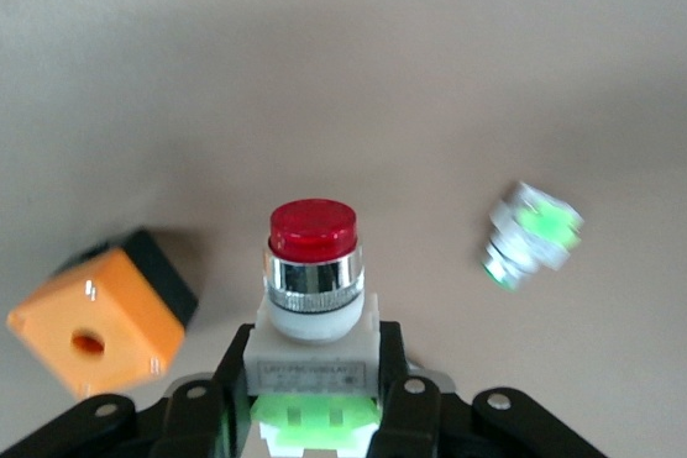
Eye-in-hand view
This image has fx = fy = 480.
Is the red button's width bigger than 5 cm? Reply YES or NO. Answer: NO
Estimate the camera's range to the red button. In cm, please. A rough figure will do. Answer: 12
